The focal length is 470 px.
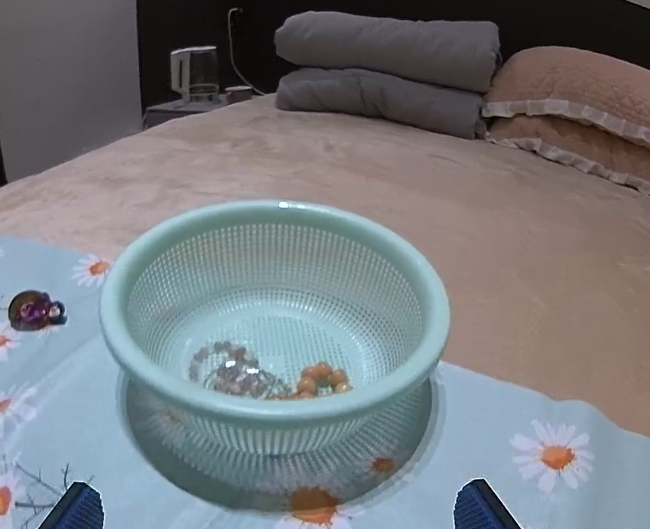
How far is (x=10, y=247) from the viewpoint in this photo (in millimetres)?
475

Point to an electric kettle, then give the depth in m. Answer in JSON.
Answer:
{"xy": [193, 72], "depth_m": 1.643}

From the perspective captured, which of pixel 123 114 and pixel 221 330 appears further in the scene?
pixel 123 114

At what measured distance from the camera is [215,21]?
1.803 m

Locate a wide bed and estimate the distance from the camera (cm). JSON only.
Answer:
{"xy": [541, 277], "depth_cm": 48.8}

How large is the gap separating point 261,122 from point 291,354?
920 mm

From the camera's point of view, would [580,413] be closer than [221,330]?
Yes

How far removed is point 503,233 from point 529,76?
0.807 meters

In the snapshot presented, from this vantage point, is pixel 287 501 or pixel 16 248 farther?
pixel 16 248

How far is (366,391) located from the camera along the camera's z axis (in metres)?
0.209

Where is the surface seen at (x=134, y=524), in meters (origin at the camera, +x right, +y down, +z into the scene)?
(-0.097, 0.132, 0.201)

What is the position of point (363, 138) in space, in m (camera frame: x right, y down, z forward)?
(0.089, -0.282, 1.021)

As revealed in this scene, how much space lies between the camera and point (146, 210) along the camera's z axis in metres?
0.577

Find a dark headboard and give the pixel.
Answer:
[580, 3]

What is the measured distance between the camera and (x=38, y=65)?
1.572 m

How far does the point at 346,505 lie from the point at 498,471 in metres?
0.096

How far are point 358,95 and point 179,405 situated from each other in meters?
1.209

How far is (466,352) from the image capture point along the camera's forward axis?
0.354m

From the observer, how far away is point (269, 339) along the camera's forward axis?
0.340m

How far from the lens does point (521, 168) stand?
962 millimetres
